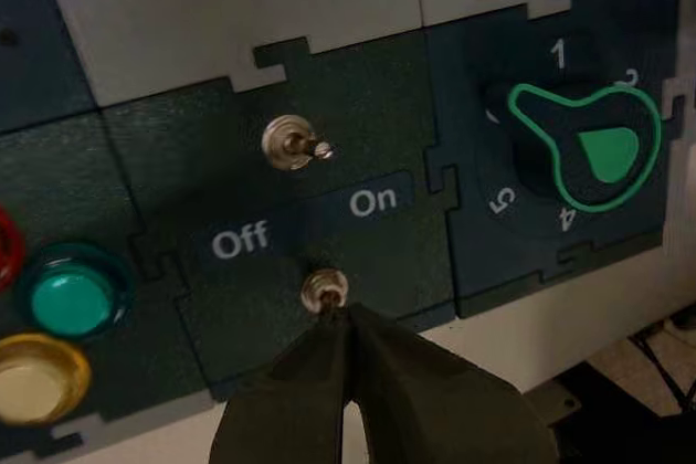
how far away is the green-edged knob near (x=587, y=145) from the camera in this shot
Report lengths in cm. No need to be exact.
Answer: 15 cm.
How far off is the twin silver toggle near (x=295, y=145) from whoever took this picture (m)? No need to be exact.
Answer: 0.14 m.
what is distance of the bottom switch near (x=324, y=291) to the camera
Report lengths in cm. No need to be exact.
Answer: 17 cm.
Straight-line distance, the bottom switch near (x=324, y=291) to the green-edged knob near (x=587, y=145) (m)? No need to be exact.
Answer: 0.10 m.
